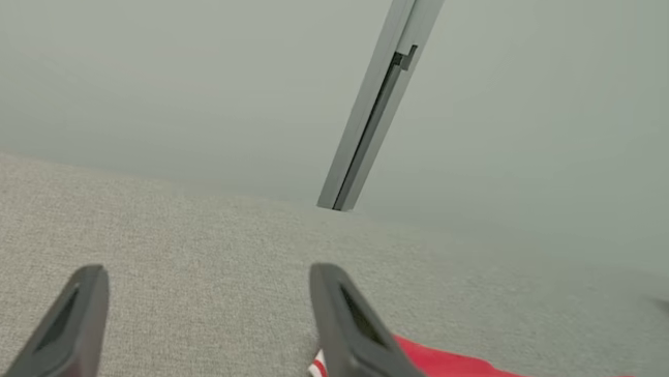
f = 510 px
how far away is the spot at pixel <474, 127> from the camera in this shot
Use a full sentence. The camera depth at the spot at pixel <474, 127> is 82.4 centimetres.
Range to the spot at pixel <667, 199>? Use a full sentence. The camera is separated from the spot at pixel <667, 199> by 96.2 centimetres.
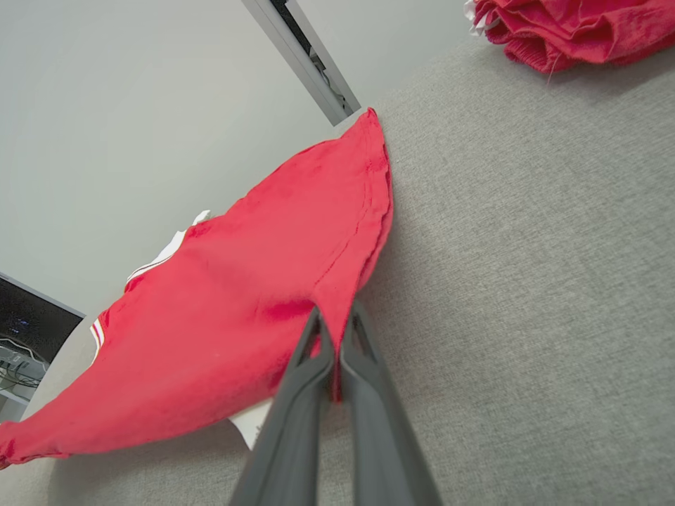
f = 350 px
how far away is the spot at pixel <344, 202> from the camera in this shot
Use a full sentence. The camera depth at the spot at pixel <344, 202> is 25.7 centimetres.
Range to the spot at pixel <66, 327>? Use a full sentence. The camera is separated from the spot at pixel <66, 327> by 131.5 centimetres.
